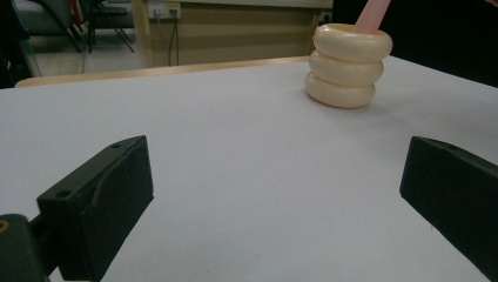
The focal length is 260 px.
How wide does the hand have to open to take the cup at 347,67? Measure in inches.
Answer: 3.8 in
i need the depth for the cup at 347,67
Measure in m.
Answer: 0.331 m
